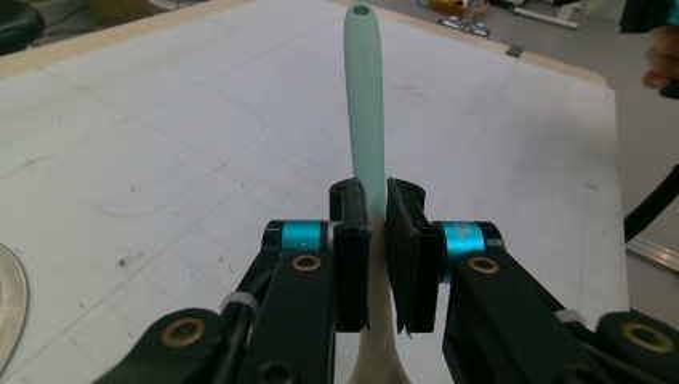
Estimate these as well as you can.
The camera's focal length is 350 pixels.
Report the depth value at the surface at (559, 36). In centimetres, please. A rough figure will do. Approx. 262 cm.
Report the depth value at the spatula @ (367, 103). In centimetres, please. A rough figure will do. Approx. 12 cm.
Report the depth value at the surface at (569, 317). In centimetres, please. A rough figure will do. Approx. 6 cm.
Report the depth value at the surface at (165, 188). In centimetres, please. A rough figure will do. Approx. 24 cm.
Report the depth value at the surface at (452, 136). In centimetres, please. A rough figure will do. Approx. 32 cm.
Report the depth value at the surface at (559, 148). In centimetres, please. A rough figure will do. Approx. 32 cm.
